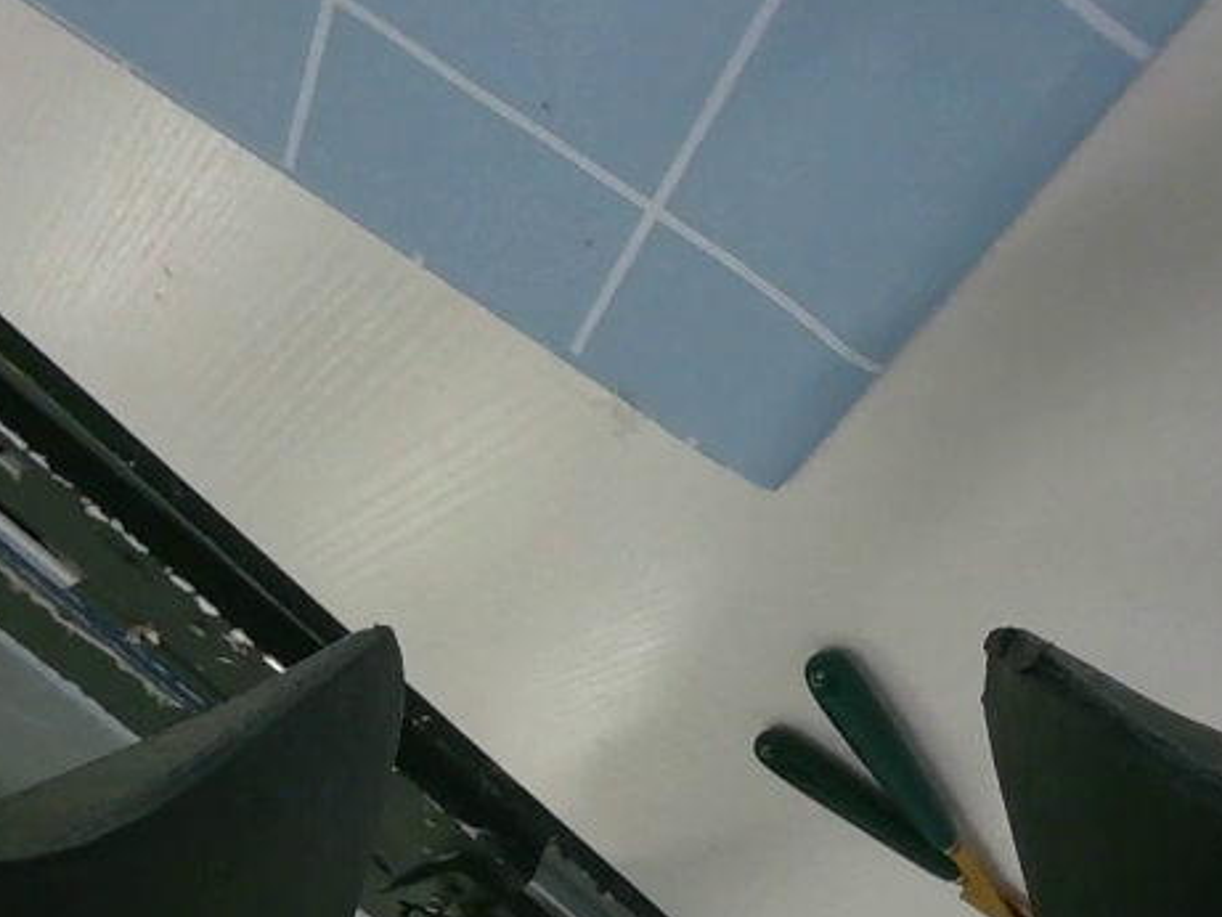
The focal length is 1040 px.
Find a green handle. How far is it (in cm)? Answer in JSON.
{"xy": [788, 754], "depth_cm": 32.6}
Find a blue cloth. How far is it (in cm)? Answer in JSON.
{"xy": [706, 131], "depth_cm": 21.6}
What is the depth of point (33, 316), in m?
0.312
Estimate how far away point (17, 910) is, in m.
0.067
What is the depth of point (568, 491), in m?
0.292
